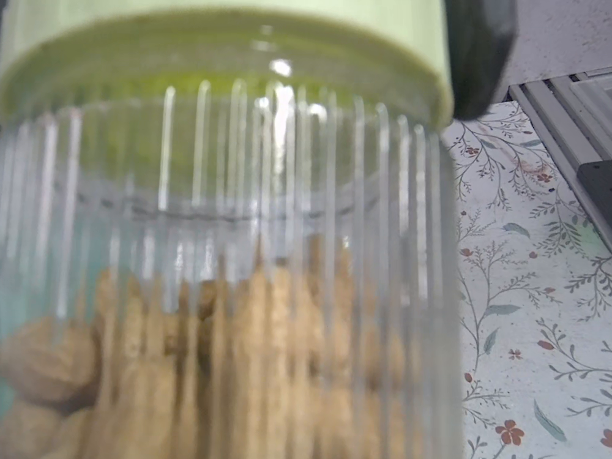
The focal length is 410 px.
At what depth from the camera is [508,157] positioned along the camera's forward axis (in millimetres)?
601

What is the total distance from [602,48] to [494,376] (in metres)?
0.528

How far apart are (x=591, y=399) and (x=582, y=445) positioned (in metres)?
0.037

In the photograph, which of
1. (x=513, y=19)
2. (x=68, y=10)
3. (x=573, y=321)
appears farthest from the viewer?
(x=573, y=321)

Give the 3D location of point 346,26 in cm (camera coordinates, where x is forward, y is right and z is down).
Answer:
(5.2, 0.4, -2.2)

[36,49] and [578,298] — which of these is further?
[578,298]

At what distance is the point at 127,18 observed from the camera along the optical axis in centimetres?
4.5

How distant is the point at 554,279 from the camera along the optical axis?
18.02 inches

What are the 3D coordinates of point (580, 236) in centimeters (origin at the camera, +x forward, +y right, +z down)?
(49.3, 26.5, 0.9)

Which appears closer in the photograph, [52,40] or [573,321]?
[52,40]

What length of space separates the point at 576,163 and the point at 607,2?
23.6 centimetres

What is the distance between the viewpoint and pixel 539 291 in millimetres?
451

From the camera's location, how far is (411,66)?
6.0cm

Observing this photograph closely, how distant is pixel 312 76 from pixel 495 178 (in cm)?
56.8

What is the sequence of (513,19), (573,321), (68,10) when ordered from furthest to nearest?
(573,321)
(513,19)
(68,10)

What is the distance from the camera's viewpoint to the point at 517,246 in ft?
1.622

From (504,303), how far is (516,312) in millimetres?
12

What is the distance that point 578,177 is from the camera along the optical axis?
1.821 ft

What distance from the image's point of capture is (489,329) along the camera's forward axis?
0.426 m

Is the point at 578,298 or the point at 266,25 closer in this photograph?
the point at 266,25

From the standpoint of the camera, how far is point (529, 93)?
0.692m

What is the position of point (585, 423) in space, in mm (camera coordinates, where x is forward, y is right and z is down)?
(360, 201, 137)

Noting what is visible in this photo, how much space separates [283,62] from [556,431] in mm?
392
